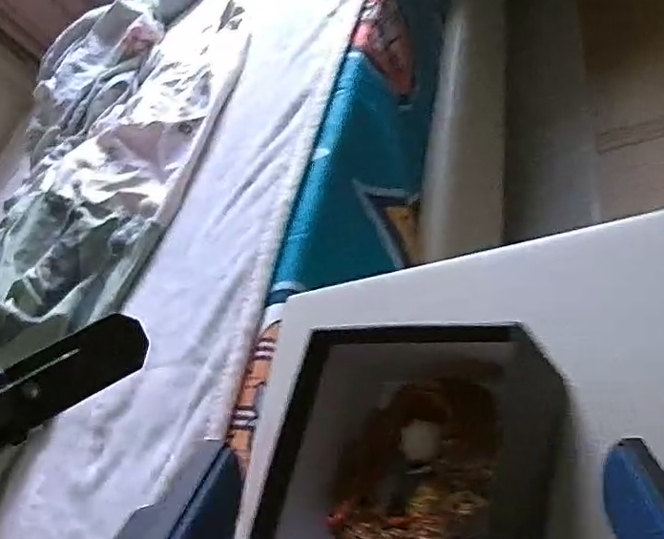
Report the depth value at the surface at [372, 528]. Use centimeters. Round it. Depth: 23 cm.
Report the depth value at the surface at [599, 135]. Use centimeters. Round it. Depth: 87 cm.
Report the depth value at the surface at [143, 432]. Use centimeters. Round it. Depth: 41 cm.
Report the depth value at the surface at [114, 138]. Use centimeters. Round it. Depth: 70 cm.
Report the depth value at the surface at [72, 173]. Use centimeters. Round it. Depth: 68 cm.
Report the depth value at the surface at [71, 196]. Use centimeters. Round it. Depth: 65 cm.
